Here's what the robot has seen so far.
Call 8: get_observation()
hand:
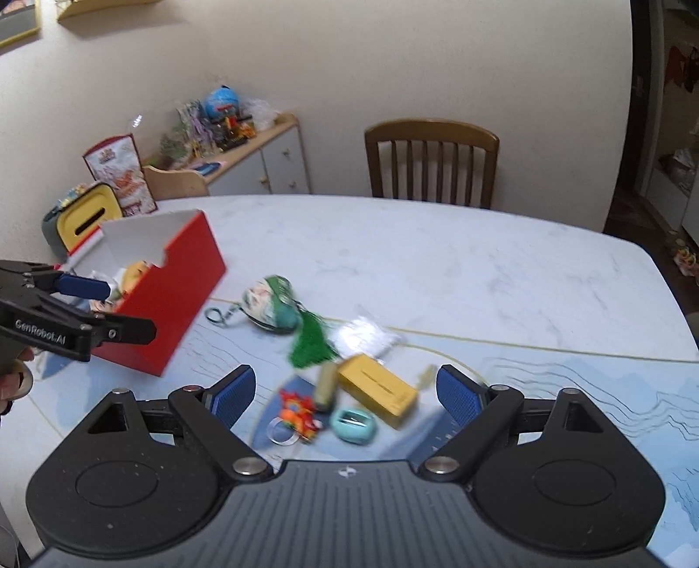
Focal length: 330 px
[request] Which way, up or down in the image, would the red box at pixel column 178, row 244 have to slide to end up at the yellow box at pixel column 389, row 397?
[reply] down
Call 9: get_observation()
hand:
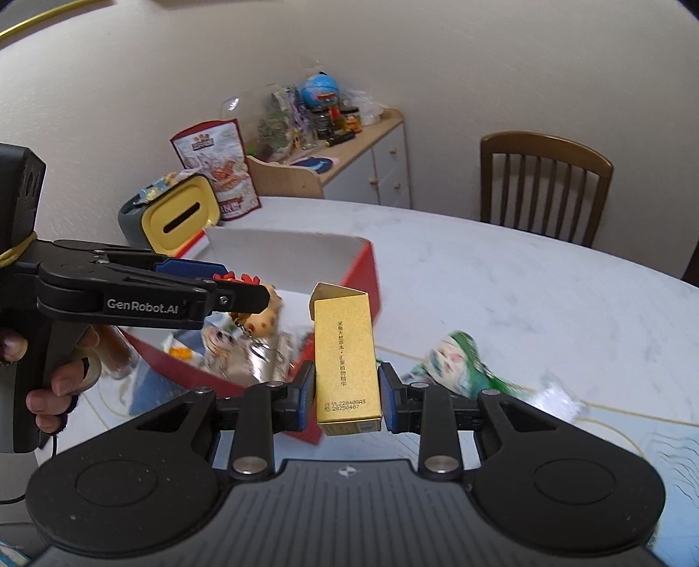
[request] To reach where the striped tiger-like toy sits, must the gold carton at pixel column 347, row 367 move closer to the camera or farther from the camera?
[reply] farther
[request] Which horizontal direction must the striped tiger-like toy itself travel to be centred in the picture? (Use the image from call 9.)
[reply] right
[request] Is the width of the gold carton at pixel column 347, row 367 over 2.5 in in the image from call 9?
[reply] no
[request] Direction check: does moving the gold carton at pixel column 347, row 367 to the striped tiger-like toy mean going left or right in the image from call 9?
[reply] left
